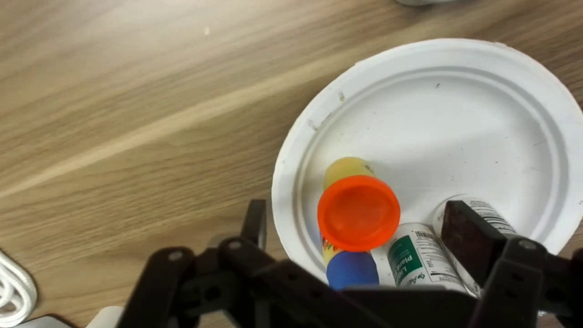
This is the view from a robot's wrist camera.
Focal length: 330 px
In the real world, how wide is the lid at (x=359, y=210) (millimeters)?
Around 47 millimeters across.

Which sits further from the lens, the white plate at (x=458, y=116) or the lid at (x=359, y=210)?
The white plate, it's more distant.

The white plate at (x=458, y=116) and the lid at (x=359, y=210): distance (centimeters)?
Estimated: 10.2 centimeters.

